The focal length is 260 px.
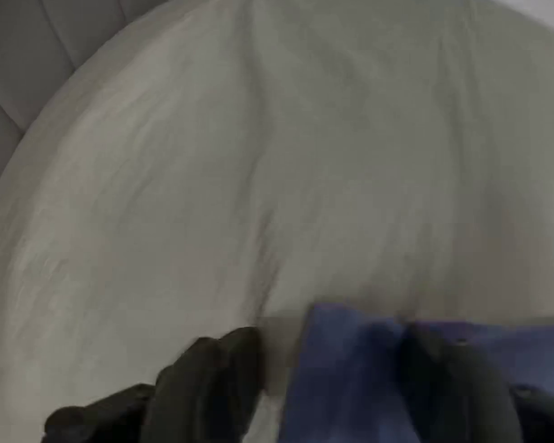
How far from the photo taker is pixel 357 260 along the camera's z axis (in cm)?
10.9

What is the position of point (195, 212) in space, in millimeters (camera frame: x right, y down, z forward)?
(-44, -5, 133)

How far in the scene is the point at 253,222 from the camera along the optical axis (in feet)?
0.411

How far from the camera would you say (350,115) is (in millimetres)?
148

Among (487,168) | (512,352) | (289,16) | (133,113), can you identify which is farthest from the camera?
(289,16)

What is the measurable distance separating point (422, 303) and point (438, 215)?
1.84 inches

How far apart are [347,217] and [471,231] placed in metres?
0.066

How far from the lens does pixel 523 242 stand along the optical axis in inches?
3.70

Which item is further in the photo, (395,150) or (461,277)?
(395,150)

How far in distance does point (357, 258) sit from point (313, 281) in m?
0.022

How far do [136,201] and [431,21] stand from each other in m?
0.367

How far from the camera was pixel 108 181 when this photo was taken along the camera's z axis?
0.159 m

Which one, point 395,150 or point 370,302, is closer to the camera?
point 370,302

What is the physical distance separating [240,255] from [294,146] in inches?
2.68

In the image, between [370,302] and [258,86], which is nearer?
[370,302]

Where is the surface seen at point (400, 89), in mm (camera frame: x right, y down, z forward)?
(86, -98, 155)

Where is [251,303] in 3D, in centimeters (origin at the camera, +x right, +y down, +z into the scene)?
(-1.2, 3.5, 10.8)

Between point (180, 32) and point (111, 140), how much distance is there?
19.2 cm

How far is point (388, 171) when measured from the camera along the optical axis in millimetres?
126

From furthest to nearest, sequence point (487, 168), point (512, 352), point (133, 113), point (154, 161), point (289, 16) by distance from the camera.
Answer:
point (289, 16) > point (133, 113) > point (154, 161) > point (487, 168) > point (512, 352)

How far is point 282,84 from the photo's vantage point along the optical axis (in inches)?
6.74

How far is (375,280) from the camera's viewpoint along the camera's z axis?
0.103 metres

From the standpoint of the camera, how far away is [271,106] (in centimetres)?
16.1
